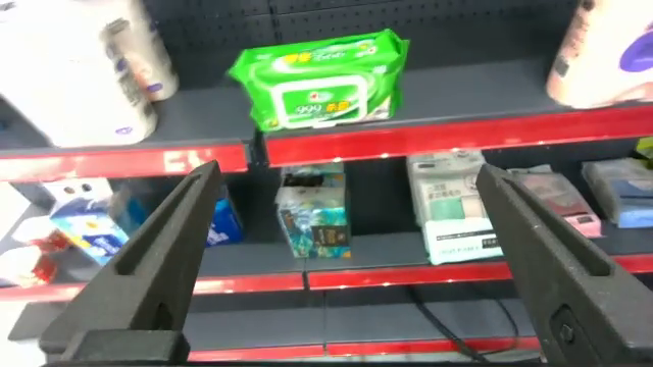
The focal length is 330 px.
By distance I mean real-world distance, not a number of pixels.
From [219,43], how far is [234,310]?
0.829 meters

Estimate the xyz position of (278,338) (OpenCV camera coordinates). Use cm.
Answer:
(-15.3, 47.3, 104.7)

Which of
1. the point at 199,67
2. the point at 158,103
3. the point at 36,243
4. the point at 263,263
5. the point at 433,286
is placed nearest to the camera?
the point at 158,103

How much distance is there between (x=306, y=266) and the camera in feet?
2.520

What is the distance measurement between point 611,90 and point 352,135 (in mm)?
324

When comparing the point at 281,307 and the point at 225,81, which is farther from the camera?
the point at 281,307

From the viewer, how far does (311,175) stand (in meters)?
0.696

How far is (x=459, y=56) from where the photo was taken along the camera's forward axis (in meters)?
0.565

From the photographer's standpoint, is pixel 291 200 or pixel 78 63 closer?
pixel 78 63

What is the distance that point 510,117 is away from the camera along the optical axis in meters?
0.448

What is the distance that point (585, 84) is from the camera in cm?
42.6

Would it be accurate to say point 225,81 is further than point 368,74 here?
Yes

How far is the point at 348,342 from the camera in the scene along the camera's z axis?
1029mm

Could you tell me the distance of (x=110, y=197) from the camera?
28.12 inches

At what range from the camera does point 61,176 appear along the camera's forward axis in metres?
0.508

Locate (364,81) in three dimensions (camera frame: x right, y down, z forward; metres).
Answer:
(0.046, -0.129, 0.405)

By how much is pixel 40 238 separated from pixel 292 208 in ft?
2.385

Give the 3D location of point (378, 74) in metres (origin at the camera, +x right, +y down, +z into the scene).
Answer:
(0.062, -0.137, 0.405)

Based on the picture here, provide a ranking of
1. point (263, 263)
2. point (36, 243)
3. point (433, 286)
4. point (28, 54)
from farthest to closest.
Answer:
1. point (433, 286)
2. point (36, 243)
3. point (263, 263)
4. point (28, 54)

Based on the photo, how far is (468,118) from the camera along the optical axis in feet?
1.478

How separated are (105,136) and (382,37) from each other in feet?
1.322

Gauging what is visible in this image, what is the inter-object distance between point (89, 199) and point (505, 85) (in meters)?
0.833

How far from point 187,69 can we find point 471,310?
103.2 centimetres
